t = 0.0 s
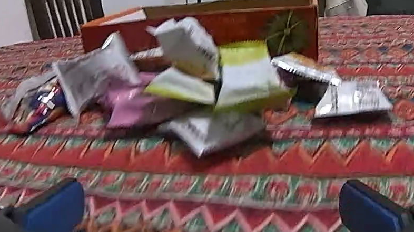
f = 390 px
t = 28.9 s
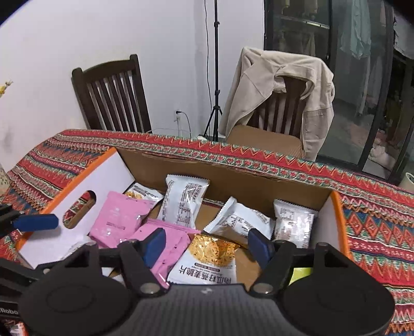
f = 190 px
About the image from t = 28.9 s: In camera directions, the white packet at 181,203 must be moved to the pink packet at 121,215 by 7.5 cm to the left, 1.4 cm down and 1.9 cm back.
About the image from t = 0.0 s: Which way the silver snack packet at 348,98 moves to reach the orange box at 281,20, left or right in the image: left.
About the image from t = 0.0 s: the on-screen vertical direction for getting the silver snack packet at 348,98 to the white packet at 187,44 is up
